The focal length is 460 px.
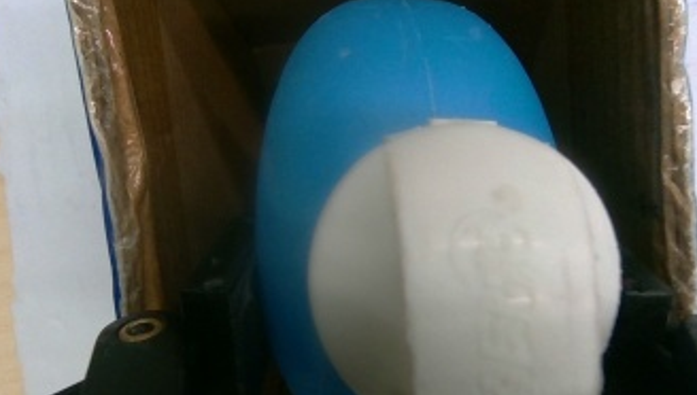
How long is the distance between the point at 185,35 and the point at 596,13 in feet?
0.314

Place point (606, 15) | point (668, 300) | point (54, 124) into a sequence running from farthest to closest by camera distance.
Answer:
point (54, 124), point (606, 15), point (668, 300)

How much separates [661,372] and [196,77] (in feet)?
0.391

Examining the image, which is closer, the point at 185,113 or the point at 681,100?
the point at 681,100

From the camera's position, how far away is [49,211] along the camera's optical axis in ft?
0.808

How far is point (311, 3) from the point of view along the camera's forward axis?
179mm

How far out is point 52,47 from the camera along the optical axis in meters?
0.242

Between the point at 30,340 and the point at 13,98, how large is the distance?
0.130 meters

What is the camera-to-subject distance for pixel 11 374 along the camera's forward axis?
25.5cm

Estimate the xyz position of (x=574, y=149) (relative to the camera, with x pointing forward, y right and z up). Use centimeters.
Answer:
(10.0, 4.9, 1.0)

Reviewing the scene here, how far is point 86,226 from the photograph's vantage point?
24.6 cm

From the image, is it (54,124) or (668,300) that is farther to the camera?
(54,124)

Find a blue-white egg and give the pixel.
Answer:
(417, 219)

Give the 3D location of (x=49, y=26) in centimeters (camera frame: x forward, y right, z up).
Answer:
(24.1, -15.4, 8.8)

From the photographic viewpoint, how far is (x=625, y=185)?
3.47 inches

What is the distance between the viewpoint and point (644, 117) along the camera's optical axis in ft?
0.267

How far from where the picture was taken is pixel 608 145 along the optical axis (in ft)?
0.302

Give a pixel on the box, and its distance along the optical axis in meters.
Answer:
(149,168), 0.082 meters

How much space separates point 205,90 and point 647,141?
10.6 centimetres
